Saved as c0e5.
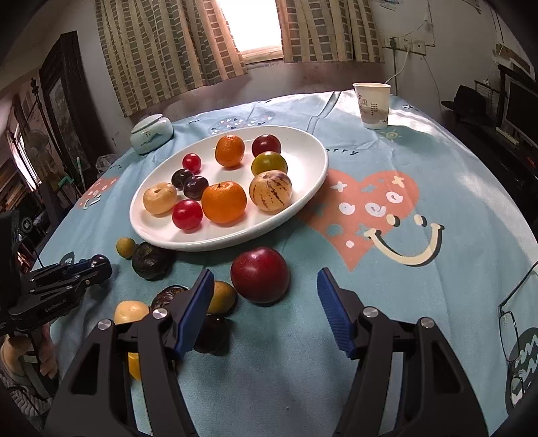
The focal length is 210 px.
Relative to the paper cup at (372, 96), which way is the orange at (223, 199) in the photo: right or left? Left.
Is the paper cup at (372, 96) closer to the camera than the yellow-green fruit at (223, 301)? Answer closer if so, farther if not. Farther.
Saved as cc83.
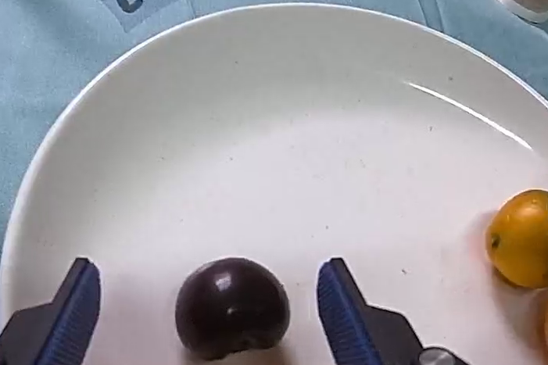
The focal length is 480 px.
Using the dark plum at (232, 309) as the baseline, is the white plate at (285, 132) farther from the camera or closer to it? Farther.
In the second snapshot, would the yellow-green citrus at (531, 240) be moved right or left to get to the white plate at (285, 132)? Left.
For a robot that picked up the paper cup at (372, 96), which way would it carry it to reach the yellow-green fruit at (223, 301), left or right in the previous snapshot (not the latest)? Left.
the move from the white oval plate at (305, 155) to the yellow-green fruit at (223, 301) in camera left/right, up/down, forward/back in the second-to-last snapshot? Left 8.1cm; down 14.1cm; back 11.9cm.
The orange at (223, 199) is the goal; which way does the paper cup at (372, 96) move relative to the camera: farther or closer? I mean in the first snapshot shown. Closer.
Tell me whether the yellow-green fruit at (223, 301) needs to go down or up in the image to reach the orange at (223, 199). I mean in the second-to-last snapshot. Up.
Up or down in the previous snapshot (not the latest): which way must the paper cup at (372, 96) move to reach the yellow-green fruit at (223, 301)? Down.
